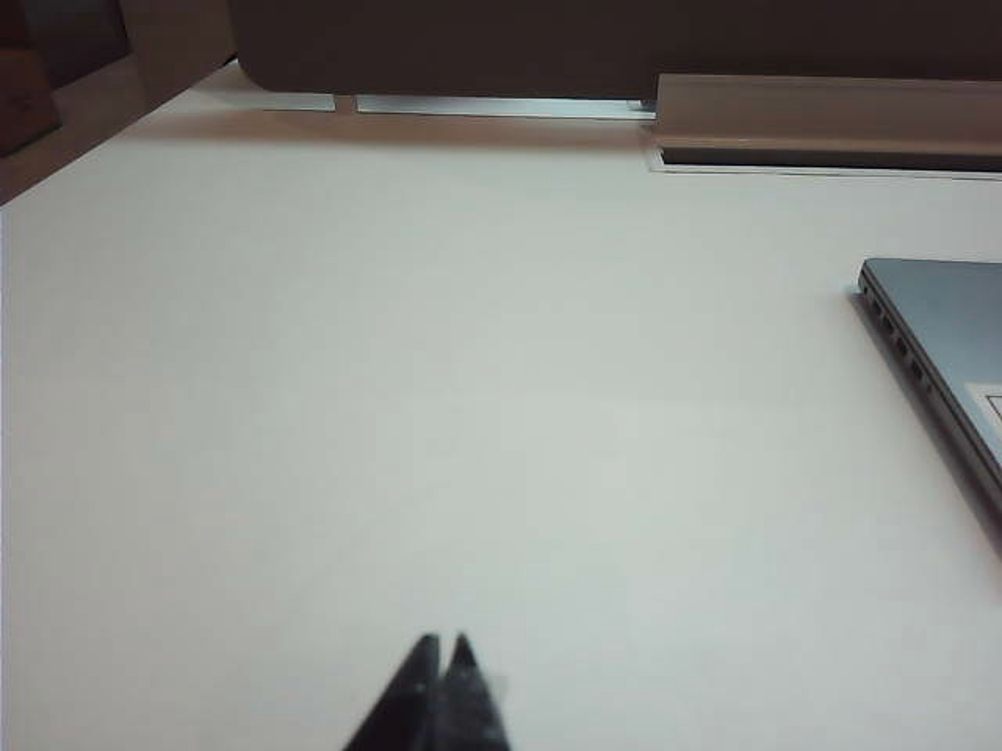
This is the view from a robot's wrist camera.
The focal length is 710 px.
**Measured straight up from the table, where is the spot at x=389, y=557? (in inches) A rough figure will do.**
0

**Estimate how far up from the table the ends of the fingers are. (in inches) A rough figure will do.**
5

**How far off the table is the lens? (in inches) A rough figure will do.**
9

